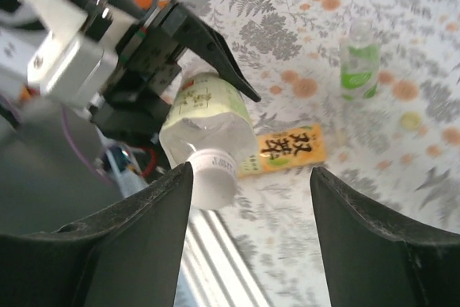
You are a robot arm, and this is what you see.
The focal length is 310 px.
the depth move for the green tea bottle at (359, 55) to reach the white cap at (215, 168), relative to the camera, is closer
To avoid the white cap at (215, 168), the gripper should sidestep right.
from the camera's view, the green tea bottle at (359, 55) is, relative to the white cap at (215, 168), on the right.
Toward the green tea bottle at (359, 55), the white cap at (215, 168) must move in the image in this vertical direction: up.
